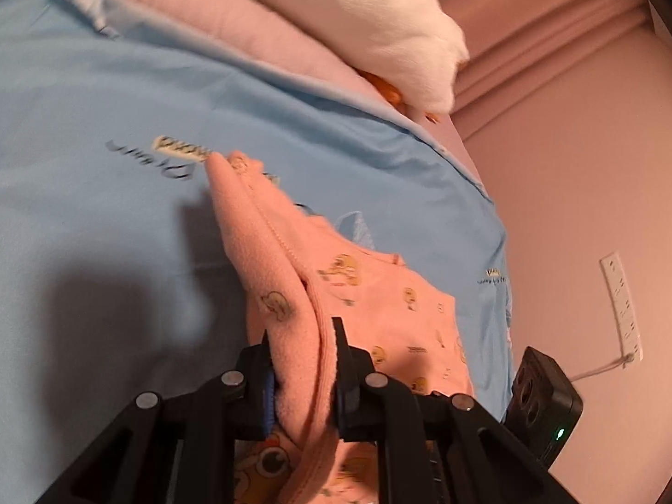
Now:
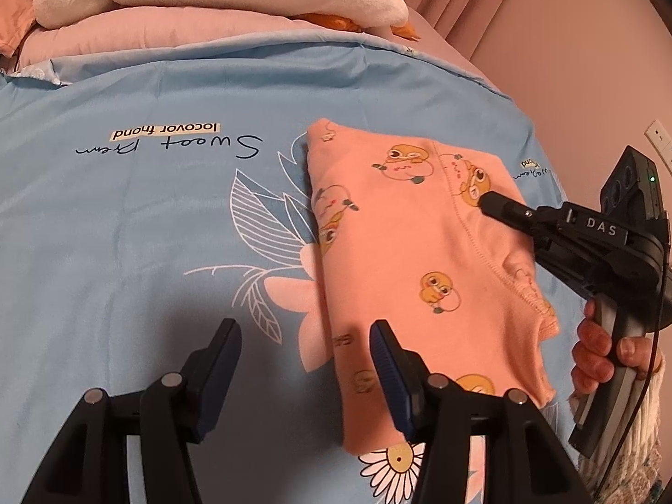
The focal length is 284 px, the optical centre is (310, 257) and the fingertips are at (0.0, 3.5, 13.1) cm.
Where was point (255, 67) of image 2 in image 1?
[322, 124]
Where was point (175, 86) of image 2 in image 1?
[235, 105]
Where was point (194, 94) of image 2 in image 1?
[251, 124]
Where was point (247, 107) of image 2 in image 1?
[300, 163]
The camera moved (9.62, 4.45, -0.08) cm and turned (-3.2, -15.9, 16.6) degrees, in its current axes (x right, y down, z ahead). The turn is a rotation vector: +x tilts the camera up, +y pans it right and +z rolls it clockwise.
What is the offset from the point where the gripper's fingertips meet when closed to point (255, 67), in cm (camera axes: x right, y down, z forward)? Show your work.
In image 1: (322, 124)
Lens distortion: too large to triangulate
Depth by eye: about 24.6 cm
Right of the camera: about -5.8 cm
Down from the camera: about -20.0 cm
Offset = (right, down, depth) - fingertips = (-5.8, -20.0, 24.6) - (0.0, 3.5, 13.1) = (-5.8, -23.5, 11.5) cm
Is that point where the fingertips would close? no
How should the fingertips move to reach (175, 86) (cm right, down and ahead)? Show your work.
In image 1: (235, 105)
Lens distortion: too large to triangulate
Depth by eye: about 22.6 cm
Right of the camera: about -13.7 cm
Down from the camera: about -17.3 cm
Offset = (right, down, depth) - fingertips = (-13.7, -17.3, 22.6) - (0.0, 3.5, 13.1) = (-13.7, -20.8, 9.5) cm
Is that point where the fingertips would close? no
